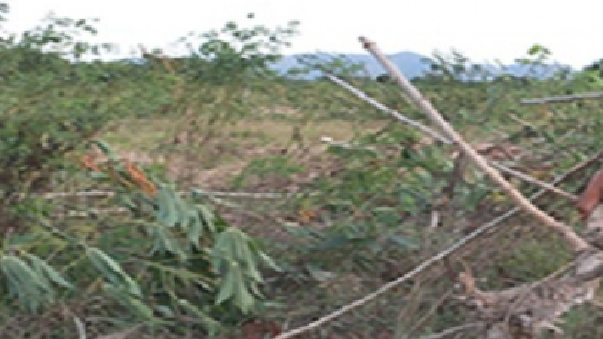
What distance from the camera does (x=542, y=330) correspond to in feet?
7.64

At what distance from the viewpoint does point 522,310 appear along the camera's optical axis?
233 cm

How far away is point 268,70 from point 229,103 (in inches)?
6.5

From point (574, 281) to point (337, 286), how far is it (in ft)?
4.89

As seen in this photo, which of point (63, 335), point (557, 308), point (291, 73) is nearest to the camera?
point (557, 308)

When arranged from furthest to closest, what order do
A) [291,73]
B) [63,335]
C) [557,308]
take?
[291,73], [63,335], [557,308]

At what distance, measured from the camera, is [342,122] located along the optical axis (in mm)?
4195

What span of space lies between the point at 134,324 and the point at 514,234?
1141 millimetres

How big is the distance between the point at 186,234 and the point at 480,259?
2.95 ft

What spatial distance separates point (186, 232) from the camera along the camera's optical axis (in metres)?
3.75

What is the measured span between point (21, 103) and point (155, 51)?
1.98 feet

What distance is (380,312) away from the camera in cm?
359

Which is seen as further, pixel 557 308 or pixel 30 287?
pixel 30 287

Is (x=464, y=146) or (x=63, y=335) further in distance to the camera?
(x=63, y=335)

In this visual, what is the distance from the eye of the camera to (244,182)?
428cm

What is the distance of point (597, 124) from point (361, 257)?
0.89 metres

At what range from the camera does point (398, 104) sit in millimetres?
4039

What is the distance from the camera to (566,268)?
96.5 inches

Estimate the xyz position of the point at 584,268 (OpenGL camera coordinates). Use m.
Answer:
(0.53, -0.19, -2.26)

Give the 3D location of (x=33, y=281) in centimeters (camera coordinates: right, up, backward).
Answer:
(-74, -31, -345)

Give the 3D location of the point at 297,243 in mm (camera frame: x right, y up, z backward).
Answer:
(-11, -236, -3950)

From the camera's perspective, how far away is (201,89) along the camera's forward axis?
13.1ft
